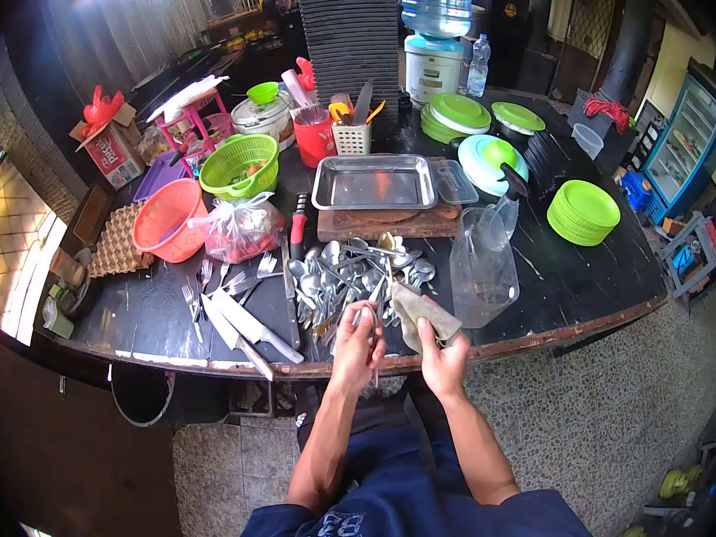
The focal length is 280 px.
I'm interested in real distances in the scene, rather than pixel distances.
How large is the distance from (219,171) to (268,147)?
176 millimetres

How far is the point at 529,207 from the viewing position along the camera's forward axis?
27.51 inches

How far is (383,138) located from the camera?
0.883m

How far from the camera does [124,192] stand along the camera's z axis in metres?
0.918

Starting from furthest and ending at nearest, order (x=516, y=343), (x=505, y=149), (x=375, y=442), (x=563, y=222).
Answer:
(x=505, y=149)
(x=563, y=222)
(x=516, y=343)
(x=375, y=442)

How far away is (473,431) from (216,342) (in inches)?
22.11

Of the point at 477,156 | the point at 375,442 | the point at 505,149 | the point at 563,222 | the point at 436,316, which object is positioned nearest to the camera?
the point at 436,316

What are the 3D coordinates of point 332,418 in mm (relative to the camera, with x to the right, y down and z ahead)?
(-39, 230, 376)

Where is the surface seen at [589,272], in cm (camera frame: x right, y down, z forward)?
(67.2, 1.2, 58.7)

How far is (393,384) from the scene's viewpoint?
51.19 inches

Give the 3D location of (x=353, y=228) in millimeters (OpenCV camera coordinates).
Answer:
(-11, -99, 669)

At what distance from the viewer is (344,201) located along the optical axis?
2.214 feet

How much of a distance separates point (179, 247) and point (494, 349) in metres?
0.823

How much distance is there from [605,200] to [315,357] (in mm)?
892

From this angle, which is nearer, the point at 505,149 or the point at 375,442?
the point at 375,442

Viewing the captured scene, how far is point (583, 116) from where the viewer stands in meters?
1.659

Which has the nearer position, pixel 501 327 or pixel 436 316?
pixel 436 316

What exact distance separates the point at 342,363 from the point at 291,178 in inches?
30.47

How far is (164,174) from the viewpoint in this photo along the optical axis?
948 millimetres

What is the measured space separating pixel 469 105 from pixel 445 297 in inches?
27.81

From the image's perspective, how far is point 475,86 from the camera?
0.985m

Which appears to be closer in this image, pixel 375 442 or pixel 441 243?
pixel 375 442

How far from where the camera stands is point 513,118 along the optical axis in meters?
0.792
